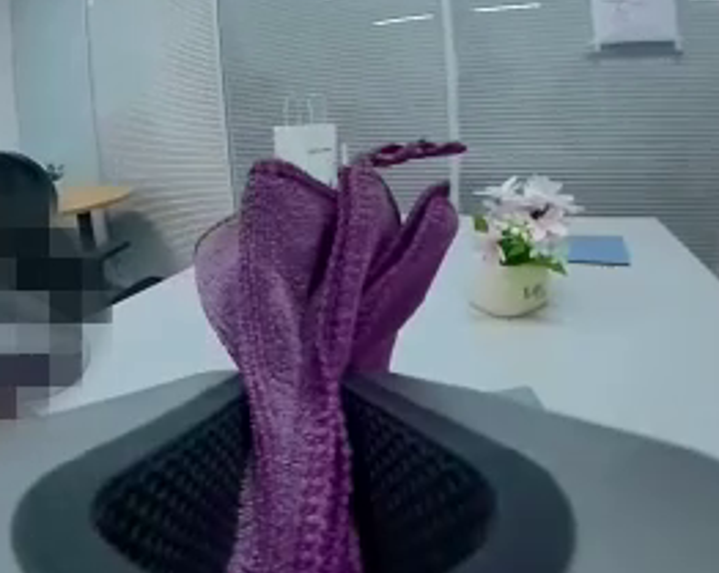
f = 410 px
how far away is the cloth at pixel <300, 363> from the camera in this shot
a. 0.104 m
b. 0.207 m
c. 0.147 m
a
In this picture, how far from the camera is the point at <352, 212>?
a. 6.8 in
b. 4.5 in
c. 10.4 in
b
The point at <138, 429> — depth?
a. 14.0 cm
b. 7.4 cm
b
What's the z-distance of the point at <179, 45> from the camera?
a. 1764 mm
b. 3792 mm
a
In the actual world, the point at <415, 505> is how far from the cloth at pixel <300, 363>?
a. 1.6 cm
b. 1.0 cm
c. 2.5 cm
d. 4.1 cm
d
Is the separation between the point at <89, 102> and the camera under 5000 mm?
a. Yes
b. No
a
